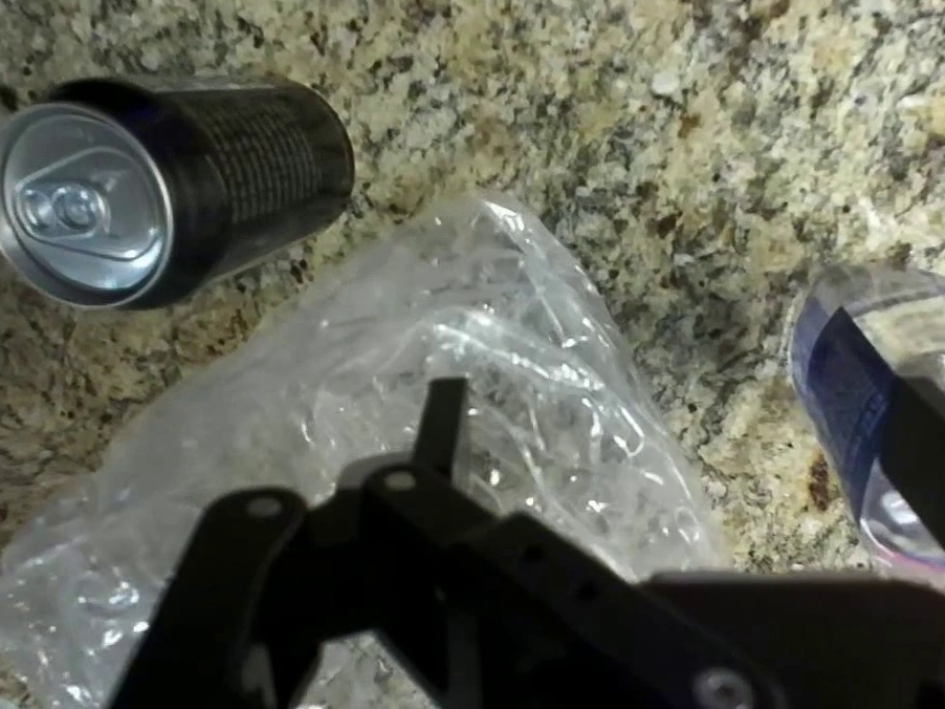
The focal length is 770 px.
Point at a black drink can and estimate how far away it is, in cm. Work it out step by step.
Pixel: (265, 159)
Edge pixels: (166, 79), (166, 305)
Size in pixels = 305 - 79 = 226 px
Physical size ≈ 6.3 cm
Distance from the camera = focal length * physical size / size in pixels = 770 * 6.3 / 226 = 21.5 cm
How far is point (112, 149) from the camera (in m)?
0.195
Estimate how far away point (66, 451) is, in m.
0.375
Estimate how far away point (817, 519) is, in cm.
33.0
